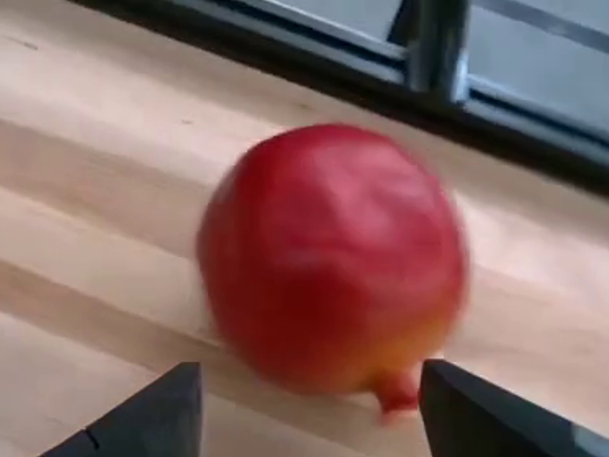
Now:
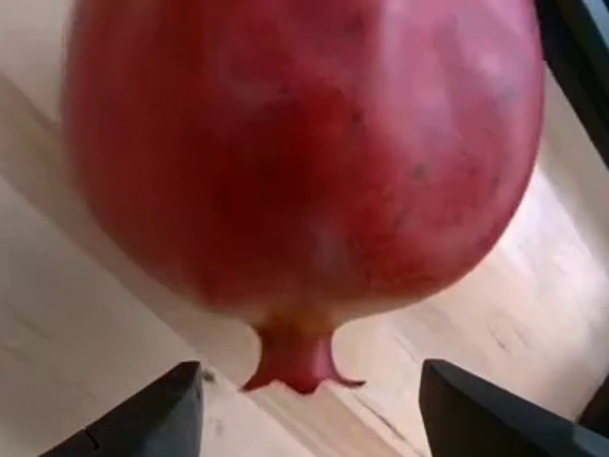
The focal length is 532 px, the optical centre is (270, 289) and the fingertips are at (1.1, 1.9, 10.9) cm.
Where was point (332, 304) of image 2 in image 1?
[401, 344]
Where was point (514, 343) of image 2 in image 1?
[597, 347]
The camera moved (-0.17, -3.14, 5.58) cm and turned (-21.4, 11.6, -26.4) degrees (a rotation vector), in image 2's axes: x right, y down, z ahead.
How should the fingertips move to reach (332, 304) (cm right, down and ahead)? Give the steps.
In image 1: (401, 344)
Lens distortion: small
With the camera's turn undone = (401, 344) rotated by (21.4, -11.6, 26.4) degrees = (302, 178)
Disparity in y = 178 - 304 = -126 px
Pixels from centre = 178 - 289 = -111 px
Depth = (focal length * move down - pixels from centre * move ahead) / disparity = (532 * (-3.14) - (-111) * 5.58) / (-126) = (-1670.48 - (-619.38)) / (-126) = -1051.1 / (-126) = 8.3 cm
Right of the camera = (x - centre x) * depth / focal length = (332 - 270) * 8.3 / 532 = 1.0 cm
Down from the camera = (y - centre y) * depth / focal length = (304 - 289) * 8.3 / 532 = 0.2 cm
Offset = (right, down, depth) - fingertips = (1.0, 0.2, 8.3) - (1.1, 1.9, 10.9) = (-0.1, -1.7, -2.6) cm
Would closing now pinch that exact spot? no
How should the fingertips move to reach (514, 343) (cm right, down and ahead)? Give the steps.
In image 1: (597, 347)
Lens distortion: small
With the camera's turn undone = (597, 347) rotated by (21.4, -11.6, 26.4) degrees = (453, 260)
Disparity in y = 260 - 343 = -83 px
Pixels from centre = 260 - 289 = -29 px
Depth = (focal length * move down - pixels from centre * move ahead) / disparity = (532 * (-3.14) - (-29) * 5.58) / (-83) = (-1670.48 - (-161.82)) / (-83) = -1508.66 / (-83) = 18.2 cm
Right of the camera = (x - centre x) * depth / focal length = (514 - 270) * 18.2 / 532 = 8.3 cm
Down from the camera = (y - centre y) * depth / focal length = (343 - 289) * 18.2 / 532 = 1.8 cm
Offset = (right, down, depth) - fingertips = (8.3, 1.8, 18.2) - (1.1, 1.9, 10.9) = (7.2, -0.1, 7.3) cm
Would closing now pinch that exact spot? no
